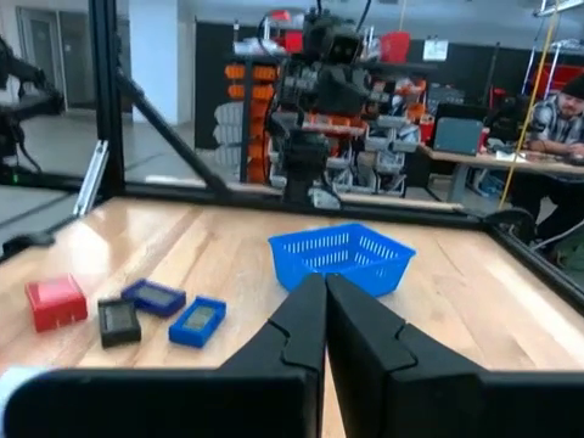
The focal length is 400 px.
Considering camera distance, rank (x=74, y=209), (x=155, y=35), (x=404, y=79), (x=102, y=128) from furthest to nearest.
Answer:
(x=155, y=35) > (x=404, y=79) > (x=102, y=128) > (x=74, y=209)

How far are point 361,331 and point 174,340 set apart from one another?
33.4 cm

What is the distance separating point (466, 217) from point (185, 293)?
57.2cm

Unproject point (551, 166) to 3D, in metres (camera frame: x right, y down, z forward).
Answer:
(1.351, -0.275, 2.069)

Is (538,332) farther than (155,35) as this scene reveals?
No

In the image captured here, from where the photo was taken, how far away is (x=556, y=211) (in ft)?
8.15

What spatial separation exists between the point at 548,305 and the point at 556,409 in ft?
1.83

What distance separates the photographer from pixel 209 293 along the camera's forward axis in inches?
17.96

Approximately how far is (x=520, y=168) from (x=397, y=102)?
72.2 cm

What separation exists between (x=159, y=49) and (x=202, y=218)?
13.330ft

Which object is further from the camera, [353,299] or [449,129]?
[449,129]

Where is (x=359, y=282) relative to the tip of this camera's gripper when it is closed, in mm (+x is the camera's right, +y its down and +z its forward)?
(67, 53, 336)

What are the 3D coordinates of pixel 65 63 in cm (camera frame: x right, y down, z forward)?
(-232.3, -158.8, 398.5)

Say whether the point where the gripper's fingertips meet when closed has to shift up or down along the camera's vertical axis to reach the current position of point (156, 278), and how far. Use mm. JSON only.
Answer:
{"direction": "down", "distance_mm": 53}

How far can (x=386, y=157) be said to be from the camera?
86.17 inches

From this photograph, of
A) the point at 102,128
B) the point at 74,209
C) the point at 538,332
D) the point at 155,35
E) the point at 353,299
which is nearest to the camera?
the point at 353,299

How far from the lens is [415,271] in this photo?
561mm

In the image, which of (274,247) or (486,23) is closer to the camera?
(274,247)

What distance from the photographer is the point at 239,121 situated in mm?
2615

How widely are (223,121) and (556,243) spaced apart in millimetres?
2291

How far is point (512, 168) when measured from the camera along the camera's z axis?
6.672 ft

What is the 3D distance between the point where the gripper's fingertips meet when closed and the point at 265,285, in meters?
0.38

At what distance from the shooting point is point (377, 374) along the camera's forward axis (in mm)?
61

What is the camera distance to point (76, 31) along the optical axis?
3906 mm

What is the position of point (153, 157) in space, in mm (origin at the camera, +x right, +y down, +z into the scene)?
(-1283, -570, 3651)

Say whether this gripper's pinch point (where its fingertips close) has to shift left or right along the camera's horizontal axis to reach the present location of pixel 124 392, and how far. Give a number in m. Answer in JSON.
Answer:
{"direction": "left", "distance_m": 0.023}

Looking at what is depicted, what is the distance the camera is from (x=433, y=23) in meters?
3.59
